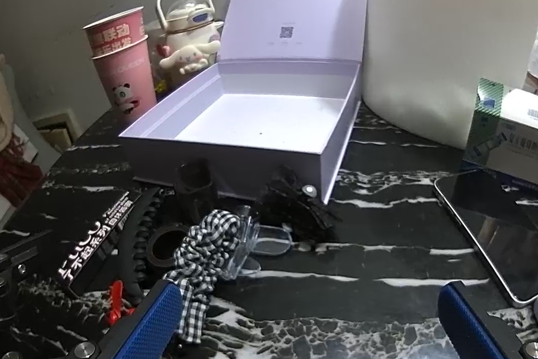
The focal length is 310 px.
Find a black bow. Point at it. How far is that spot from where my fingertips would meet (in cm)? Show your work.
Where the fingertips would meet: at (313, 276), depth ≈ 12.9 cm
Black bow: at (296, 205), depth ≈ 23.6 cm
Forward = object depth − fingertip depth = 23.6 − 12.9 = 10.7 cm
Right of the fingertips ≈ -1.2 cm
Down from the fingertips ≈ -2.5 cm
Total distance = √(forward² + right² + down²) = √(10.7² + (-1.2)² + (-2.5)²) = 11.1 cm
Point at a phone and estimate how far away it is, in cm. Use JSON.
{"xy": [498, 230], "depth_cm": 22.9}
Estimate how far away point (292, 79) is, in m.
0.429
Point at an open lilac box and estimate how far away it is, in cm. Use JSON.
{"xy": [241, 129], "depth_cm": 37.9}
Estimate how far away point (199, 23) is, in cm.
40.8
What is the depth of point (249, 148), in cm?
24.6
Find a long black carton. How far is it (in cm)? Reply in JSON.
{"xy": [89, 245], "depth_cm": 22.0}
